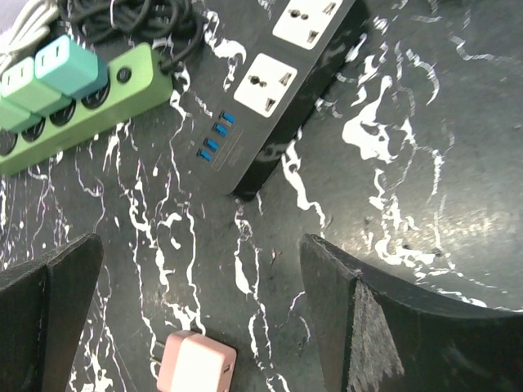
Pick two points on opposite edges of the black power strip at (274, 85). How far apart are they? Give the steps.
True span ≈ 5.7 cm
Edges: (243, 65), (311, 110)
Apparent span = sqrt((311 - 243)^2 + (110 - 65)^2) = 82 px
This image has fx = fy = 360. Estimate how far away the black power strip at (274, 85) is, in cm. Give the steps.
Depth = focal length * true span / apparent span = 360 * 5.7 / 82 = 25.0 cm
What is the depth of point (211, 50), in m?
0.31
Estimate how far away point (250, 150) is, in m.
0.24
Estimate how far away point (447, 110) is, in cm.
21.4
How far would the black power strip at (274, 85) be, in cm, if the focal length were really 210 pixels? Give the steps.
Depth = focal length * true span / apparent span = 210 * 5.7 / 82 = 14.6 cm
